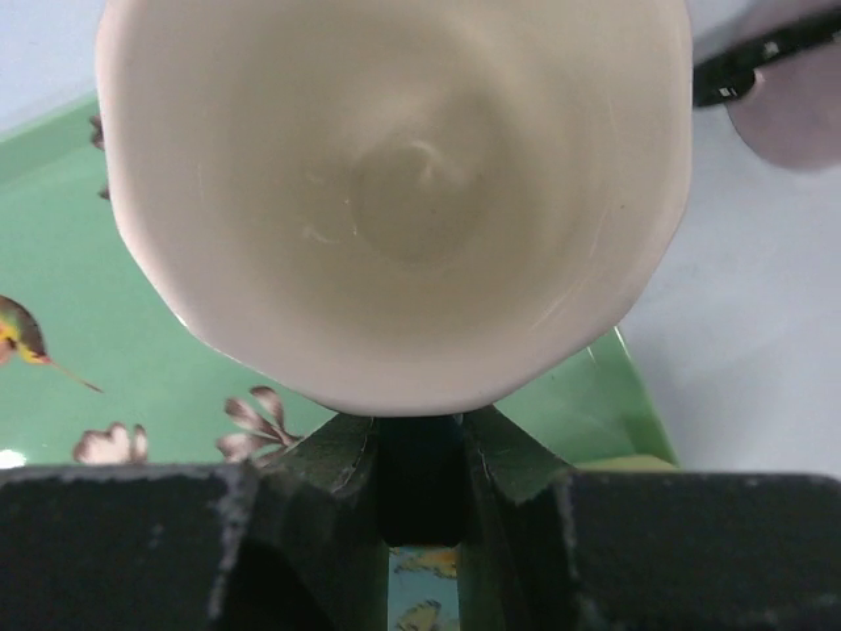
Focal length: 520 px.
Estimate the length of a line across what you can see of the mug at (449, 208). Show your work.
Actual size ≈ 8.1 cm
Edges: (113, 208), (683, 208)
Size in the image = 683 − 113 = 570 px
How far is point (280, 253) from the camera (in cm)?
9.1
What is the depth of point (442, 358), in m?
0.08
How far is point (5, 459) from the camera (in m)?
0.23
